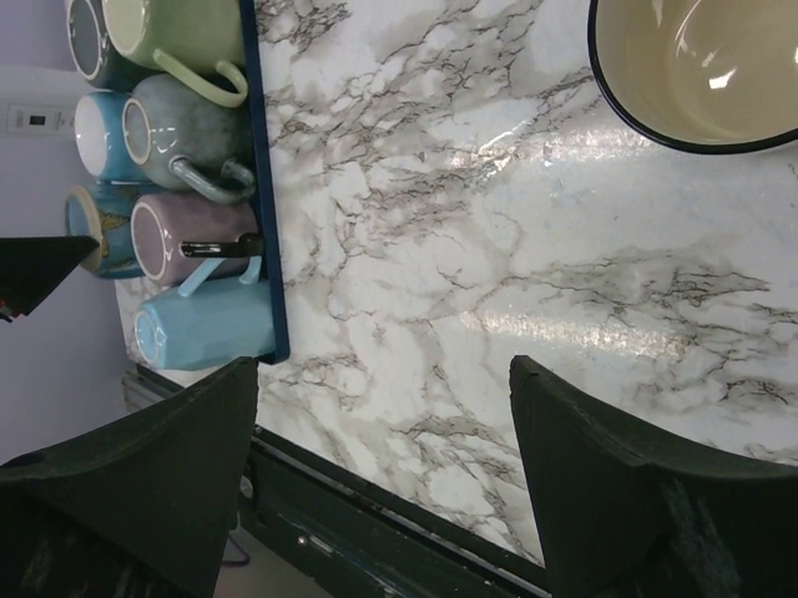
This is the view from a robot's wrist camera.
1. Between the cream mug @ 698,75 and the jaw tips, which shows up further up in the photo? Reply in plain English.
In the photo, the cream mug @ 698,75 appears further up.
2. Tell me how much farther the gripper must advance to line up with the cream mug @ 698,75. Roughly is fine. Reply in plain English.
About 14 cm along the axis.
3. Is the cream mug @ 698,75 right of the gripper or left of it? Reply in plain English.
I'd say right.
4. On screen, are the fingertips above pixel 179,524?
Yes.
